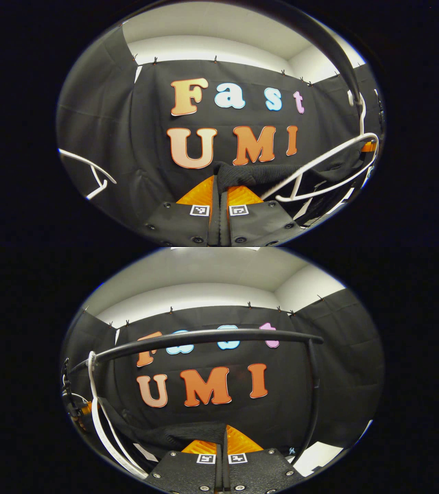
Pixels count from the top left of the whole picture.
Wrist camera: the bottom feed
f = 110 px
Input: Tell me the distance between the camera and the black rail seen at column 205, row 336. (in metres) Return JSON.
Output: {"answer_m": 0.126}
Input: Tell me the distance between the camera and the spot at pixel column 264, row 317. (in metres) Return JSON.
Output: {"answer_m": 1.016}
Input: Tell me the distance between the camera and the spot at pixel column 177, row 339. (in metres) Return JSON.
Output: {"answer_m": 0.119}
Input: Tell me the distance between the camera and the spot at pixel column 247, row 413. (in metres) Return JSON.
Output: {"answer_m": 0.825}
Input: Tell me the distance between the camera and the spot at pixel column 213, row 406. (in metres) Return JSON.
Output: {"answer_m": 0.803}
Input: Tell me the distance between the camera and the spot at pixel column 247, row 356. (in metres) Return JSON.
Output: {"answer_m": 0.856}
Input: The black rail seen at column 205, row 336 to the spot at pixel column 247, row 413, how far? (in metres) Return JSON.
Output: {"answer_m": 0.856}
